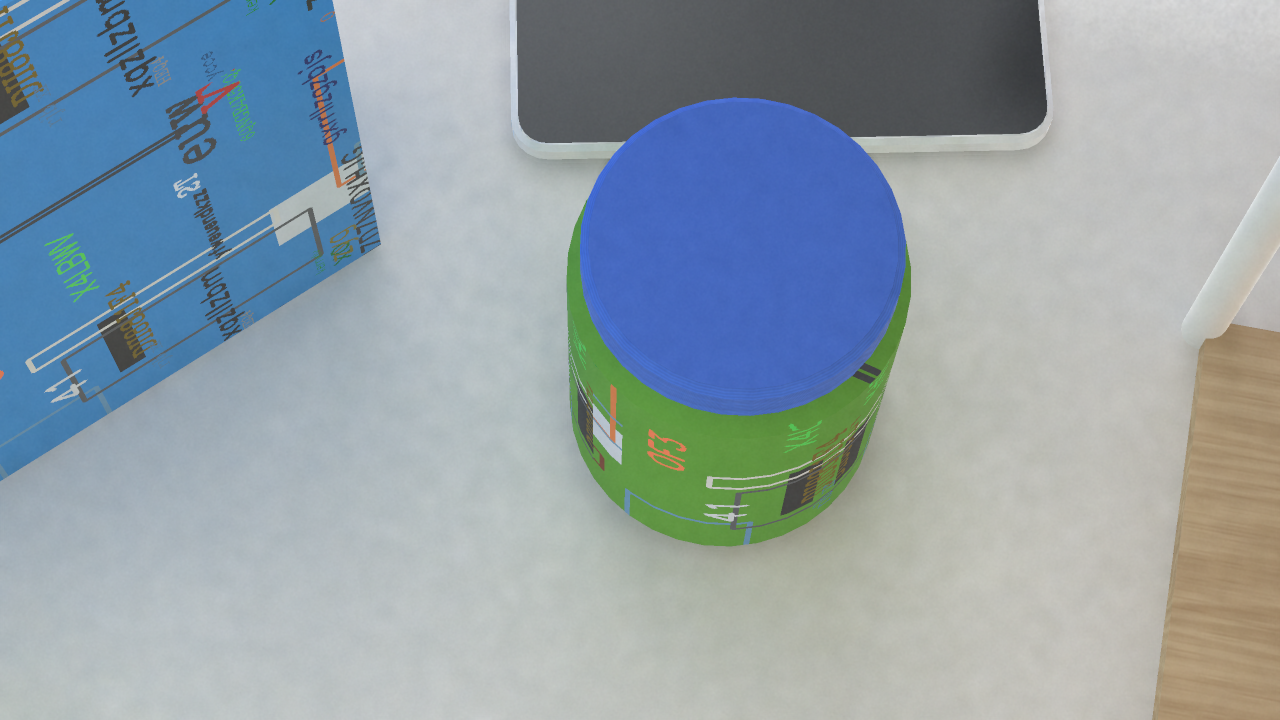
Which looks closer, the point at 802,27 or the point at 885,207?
the point at 885,207

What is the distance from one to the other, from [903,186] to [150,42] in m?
0.25

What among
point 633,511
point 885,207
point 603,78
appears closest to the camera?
point 885,207

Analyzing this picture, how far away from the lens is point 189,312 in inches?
27.25

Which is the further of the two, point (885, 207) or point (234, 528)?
point (234, 528)

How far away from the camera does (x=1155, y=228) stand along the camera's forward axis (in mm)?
739

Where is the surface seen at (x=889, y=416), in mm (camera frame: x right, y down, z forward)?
(67, 15, 719)

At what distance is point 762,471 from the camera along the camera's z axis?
0.64m

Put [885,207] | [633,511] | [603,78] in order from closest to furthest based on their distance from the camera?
[885,207] → [633,511] → [603,78]

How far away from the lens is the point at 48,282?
628 mm

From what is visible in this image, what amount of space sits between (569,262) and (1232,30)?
9.38 inches

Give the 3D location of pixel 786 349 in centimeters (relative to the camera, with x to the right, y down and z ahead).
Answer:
(3.3, -0.2, 60.1)

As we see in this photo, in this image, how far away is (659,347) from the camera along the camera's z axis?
601mm

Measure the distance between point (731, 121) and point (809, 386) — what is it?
0.07m

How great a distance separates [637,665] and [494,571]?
4.5cm

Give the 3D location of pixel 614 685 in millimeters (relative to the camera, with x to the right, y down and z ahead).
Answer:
(-7, 84, 693)

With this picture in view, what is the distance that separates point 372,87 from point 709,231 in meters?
0.17

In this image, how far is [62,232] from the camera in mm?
611

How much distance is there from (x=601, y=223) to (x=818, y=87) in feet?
0.50

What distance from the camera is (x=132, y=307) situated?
66.8cm

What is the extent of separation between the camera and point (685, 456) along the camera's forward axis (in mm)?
633

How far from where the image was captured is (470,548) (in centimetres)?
70.5

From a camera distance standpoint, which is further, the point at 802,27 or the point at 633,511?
the point at 802,27
